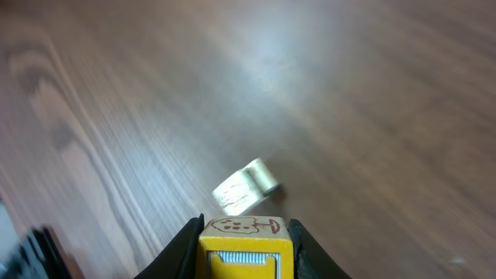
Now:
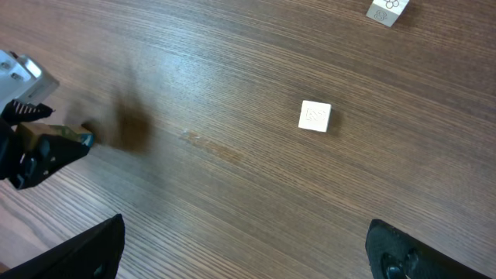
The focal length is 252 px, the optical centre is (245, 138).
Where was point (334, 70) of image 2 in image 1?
out of view
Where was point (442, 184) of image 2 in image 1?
out of view
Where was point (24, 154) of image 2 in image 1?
moved
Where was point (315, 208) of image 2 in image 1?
out of view
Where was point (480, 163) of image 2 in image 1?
out of view
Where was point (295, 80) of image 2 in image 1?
out of view
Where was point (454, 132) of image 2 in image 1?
out of view
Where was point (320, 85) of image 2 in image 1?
out of view
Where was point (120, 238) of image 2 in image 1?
on the gripper
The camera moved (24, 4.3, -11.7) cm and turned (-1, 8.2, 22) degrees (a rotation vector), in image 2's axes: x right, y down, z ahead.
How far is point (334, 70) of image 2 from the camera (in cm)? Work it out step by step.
In image 1: out of view, so can't triangulate
Depth ≈ 29.9 cm
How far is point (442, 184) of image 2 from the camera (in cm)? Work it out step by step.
In image 1: out of view, so can't triangulate
Depth ≈ 27.3 cm
